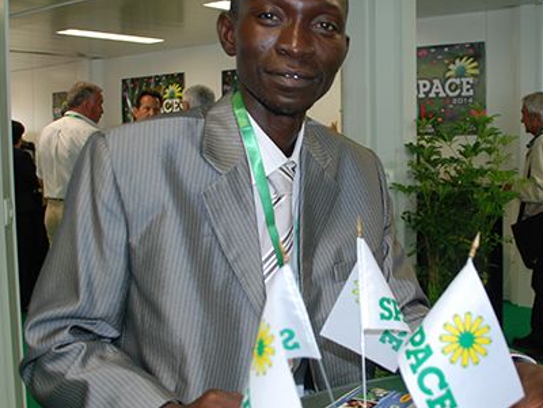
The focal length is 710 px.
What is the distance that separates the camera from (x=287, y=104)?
1.20 metres

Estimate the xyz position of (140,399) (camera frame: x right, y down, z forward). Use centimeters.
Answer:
(-18, 27, 101)

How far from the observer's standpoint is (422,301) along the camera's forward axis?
4.56 ft

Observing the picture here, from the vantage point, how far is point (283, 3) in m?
1.15

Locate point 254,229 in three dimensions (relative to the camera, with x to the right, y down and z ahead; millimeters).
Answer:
(-26, 40, 1154)

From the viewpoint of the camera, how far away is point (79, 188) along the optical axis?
3.78ft

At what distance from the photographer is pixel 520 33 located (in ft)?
20.4

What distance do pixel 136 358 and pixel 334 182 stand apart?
1.53ft

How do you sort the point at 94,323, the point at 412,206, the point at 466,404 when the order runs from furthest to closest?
the point at 412,206 > the point at 94,323 > the point at 466,404

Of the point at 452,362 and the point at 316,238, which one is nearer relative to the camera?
the point at 452,362

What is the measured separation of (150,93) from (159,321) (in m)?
5.53

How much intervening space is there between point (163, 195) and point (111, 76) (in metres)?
9.52

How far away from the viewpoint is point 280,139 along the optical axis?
1278 millimetres

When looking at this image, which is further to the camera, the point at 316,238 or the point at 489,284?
the point at 489,284

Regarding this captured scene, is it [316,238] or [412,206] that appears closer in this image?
[316,238]

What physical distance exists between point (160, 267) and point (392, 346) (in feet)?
1.24

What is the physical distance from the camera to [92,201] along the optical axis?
3.73 ft

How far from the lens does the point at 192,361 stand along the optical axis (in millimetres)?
1126

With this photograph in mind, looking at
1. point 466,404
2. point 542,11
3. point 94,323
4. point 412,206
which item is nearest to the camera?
point 466,404

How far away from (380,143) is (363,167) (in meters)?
2.89

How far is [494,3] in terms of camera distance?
6168 mm

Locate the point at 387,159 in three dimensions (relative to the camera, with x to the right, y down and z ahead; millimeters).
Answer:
(707, -269, 4290)

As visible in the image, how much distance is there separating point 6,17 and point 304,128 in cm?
159
